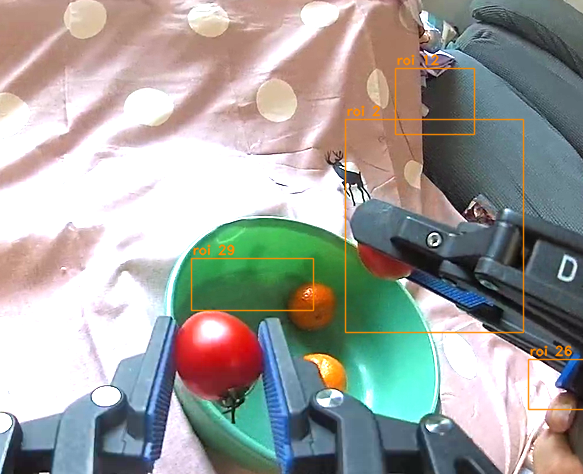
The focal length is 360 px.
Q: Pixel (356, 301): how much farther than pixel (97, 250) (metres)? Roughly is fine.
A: approximately 0.06m
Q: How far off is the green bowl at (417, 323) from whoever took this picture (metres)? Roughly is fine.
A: approximately 0.28m
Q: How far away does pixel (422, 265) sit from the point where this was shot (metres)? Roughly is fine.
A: approximately 0.12m
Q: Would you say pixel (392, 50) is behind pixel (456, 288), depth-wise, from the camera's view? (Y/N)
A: Y
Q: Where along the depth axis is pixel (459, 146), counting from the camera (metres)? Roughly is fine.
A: approximately 0.68m
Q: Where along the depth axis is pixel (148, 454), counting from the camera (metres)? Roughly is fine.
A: approximately 0.06m
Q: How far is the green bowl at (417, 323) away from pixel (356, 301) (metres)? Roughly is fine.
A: approximately 0.06m
